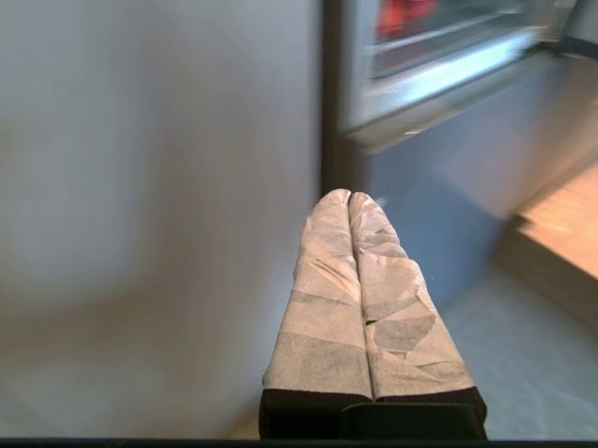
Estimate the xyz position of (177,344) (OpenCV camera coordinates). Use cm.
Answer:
(-21.5, 21.1, 72.7)

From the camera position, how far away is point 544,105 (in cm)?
92.0

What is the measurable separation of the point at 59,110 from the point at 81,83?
0.108 ft

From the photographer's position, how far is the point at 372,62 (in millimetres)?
654

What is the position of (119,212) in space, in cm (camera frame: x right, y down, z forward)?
(-21.7, -1.4, 50.1)

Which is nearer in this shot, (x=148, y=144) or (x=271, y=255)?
(x=148, y=144)

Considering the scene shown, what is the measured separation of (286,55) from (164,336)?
0.483 metres

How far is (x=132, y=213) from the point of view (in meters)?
0.513

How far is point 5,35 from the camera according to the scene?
341mm

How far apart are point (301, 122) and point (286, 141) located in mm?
34

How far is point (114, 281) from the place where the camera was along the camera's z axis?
559mm

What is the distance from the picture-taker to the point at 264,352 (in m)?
0.937

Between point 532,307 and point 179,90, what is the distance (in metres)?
1.335

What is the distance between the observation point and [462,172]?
84.5 centimetres

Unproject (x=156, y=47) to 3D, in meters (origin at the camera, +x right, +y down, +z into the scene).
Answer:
(-0.143, -0.176, 0.414)

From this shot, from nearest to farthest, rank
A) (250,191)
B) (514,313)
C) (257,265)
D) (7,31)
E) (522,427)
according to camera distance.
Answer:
(7,31)
(250,191)
(257,265)
(522,427)
(514,313)

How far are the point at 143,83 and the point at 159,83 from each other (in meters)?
0.016

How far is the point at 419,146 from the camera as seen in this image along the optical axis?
0.677 metres

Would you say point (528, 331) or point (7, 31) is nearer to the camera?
point (7, 31)

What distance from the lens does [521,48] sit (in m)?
0.846

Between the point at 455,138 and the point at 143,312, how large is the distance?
60.2 cm

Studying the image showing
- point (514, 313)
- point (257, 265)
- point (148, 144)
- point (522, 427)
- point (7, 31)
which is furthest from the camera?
point (514, 313)
